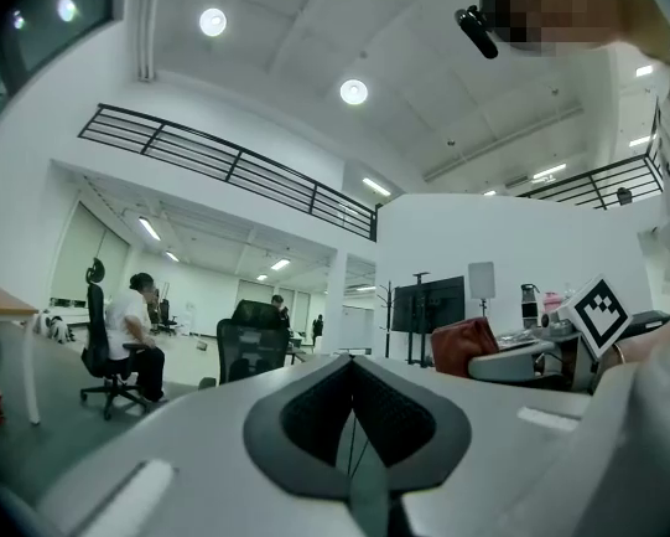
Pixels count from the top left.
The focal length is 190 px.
Input: Taking depth into account, what's the distance between the spot at pixel (328, 191) and the spot at pixel (497, 225)?
Output: About 3.05 metres apart.
Input: What depth does the camera see the spot at pixel (361, 108) at?
Output: About 3.88 metres.
Input: Check whether the distance from the camera to the spot at pixel (497, 225) exceeds 3 metres.
Output: no
Input: So is the spot at pixel (306, 165) further from the camera than 5 metres, would you say?
Output: no
